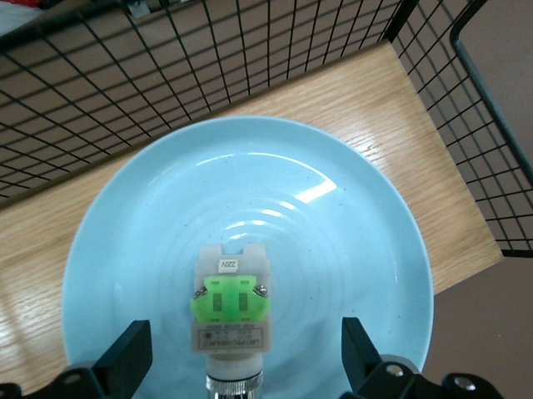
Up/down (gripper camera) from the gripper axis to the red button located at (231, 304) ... Up
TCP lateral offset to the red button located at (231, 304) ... Left: 0.7 centimeters
